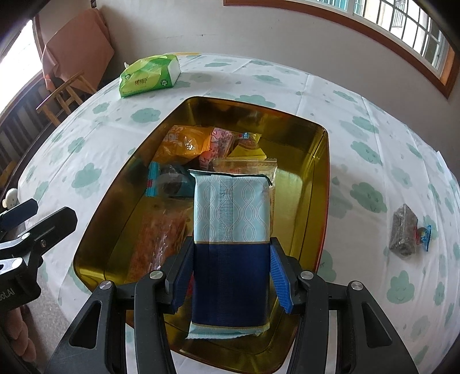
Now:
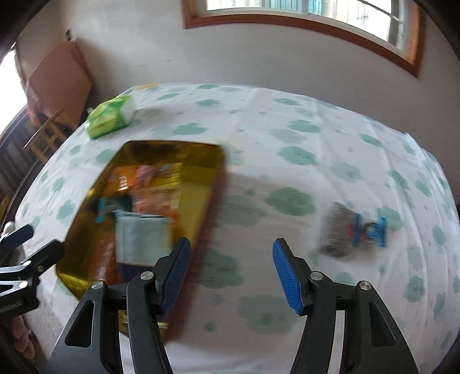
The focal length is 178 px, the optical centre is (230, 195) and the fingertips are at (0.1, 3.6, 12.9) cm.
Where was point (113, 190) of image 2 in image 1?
[173, 153]
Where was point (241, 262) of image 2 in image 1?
[333, 256]
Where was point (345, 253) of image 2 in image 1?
[410, 253]
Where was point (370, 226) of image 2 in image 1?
[423, 230]
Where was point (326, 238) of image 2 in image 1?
[403, 237]
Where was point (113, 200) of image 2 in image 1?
[172, 168]
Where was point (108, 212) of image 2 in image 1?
[165, 182]
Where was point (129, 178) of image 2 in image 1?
[199, 140]
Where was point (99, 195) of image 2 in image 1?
[147, 159]
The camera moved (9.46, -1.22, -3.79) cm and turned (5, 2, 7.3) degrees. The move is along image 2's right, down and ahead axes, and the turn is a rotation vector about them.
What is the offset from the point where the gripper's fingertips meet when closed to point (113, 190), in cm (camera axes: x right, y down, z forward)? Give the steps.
Match in image 1: (173, 153)
Lens distortion: too large to triangulate
Estimated depth ≈ 21.1 cm
Right of the camera ≈ -16.5 cm
Down from the camera ≈ -0.7 cm
From the fingertips = (right, down, depth) − fingertips = (-16.5, -0.7, 21.1) − (0.1, 3.6, 12.9) = (-16.6, -4.3, 8.2) cm
Would closing now pinch that exact spot? no
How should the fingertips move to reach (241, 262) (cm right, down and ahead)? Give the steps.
Match in image 1: (333, 256)
Lens distortion: too large to triangulate
Estimated depth ≈ 18.4 cm
Right of the camera ≈ 1.2 cm
Down from the camera ≈ 7.4 cm
From the fingertips = (right, down, depth) − fingertips = (1.2, 7.4, 18.4) − (0.1, 3.6, 12.9) = (1.1, 3.8, 5.5) cm
Would closing now pinch that exact spot? no
